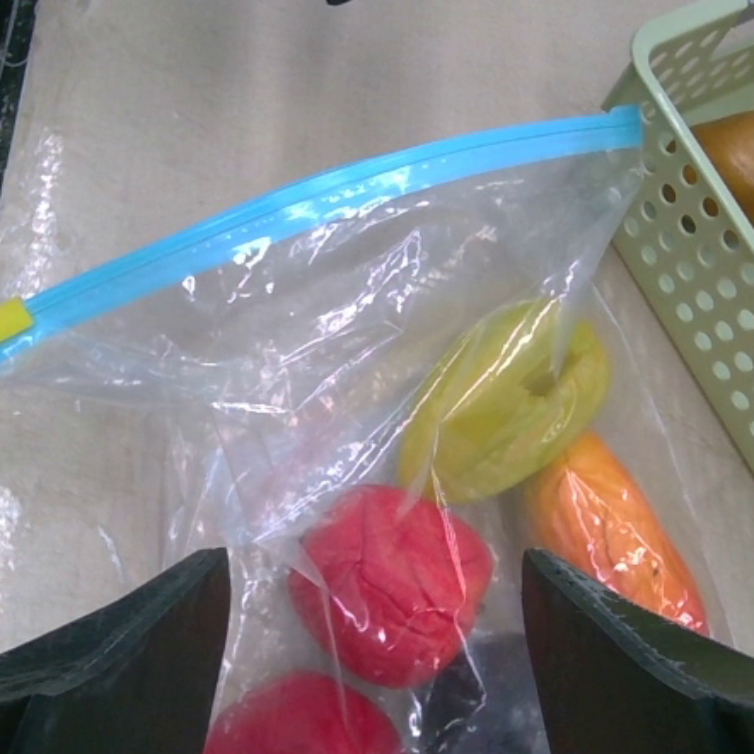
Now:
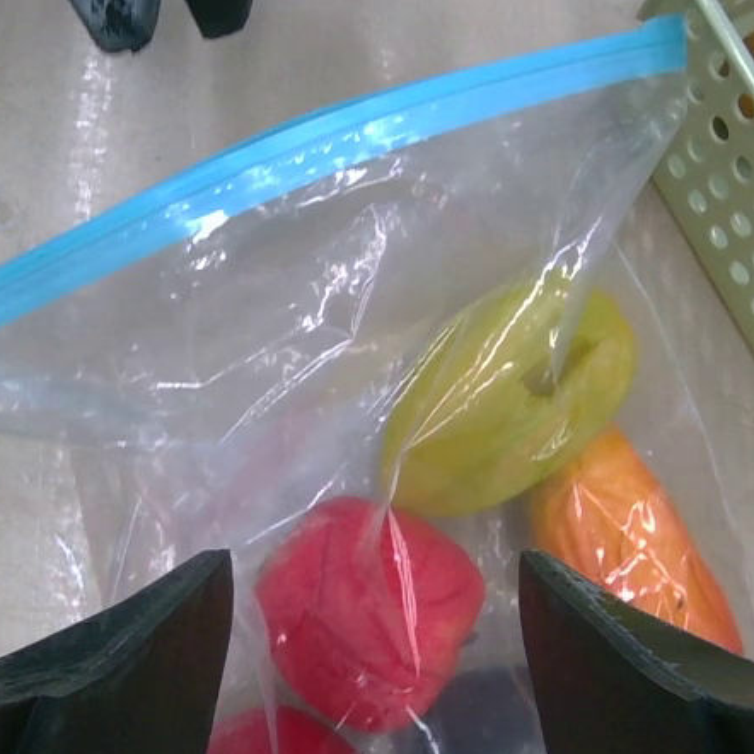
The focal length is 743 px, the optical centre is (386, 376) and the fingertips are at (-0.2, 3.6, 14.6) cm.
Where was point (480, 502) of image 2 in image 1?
[490, 485]
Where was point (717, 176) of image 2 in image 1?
[665, 233]
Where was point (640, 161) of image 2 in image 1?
[609, 215]
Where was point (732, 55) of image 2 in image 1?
[678, 134]
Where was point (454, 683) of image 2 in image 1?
[470, 642]
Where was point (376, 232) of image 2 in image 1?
[406, 255]
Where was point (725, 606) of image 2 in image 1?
[692, 581]
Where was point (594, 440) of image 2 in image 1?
[579, 438]
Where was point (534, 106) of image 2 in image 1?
[526, 165]
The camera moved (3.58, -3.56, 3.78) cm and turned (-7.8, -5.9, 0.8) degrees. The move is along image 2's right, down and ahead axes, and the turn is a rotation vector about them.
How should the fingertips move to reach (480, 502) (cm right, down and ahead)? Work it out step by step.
Match in image 1: (490, 485)
Lens distortion: small
Corrected for the turn = (490, 485) rotated by (7.8, 5.9, -0.8) degrees = (569, 382)
Shift in y = 382 − 502 = -120 px
Pixels from centre = 382 − 376 = 6 px
Depth = (focal length × move down − pixels from centre × move ahead) / shift = (743 × (-3.56) − 6 × 3.78) / (-120) = (-2645.08 − 22.68) / (-120) = -2667.76 / (-120) = 22.2 cm
Right of the camera = (x − centre x) × depth / focal length = (480 − 386) × 22.2 / 743 = 2.8 cm
Down from the camera = (y − centre y) × depth / focal length = (502 − 376) × 22.2 / 743 = 3.8 cm
Offset = (right, down, depth) − fingertips = (2.8, 3.8, 22.2) − (-0.2, 3.6, 14.6) = (3.0, 0.2, 7.6) cm
Between the fingers? no
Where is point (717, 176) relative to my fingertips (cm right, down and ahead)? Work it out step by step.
Match in image 1: (665, 233)
Lens distortion: small
Corrected for the turn = (665, 233) rotated by (7.8, 5.9, -0.8) degrees = (766, 110)
Shift in y = 110 − 176 = -66 px
Pixels from centre = 110 − 376 = -266 px
Depth = (focal length × move down − pixels from centre × move ahead) / shift = (743 × (-3.56) − (-266) × 3.78) / (-66) = (-2645.08 − (-1005.48)) / (-66) = -1639.6 / (-66) = 24.8 cm
Right of the camera = (x − centre x) × depth / focal length = (717 − 386) × 24.8 / 743 = 11.0 cm
Down from the camera = (y − centre y) × depth / focal length = (176 − 376) × 24.8 / 743 = -6.7 cm
Offset = (right, down, depth) − fingertips = (11.0, -6.7, 24.8) − (-0.2, 3.6, 14.6) = (11.2, -10.3, 10.2) cm
Between the fingers? no
